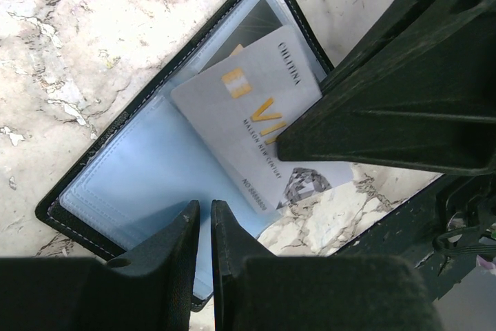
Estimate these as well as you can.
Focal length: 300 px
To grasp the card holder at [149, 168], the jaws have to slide left.
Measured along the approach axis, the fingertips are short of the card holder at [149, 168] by 0.3 inches.
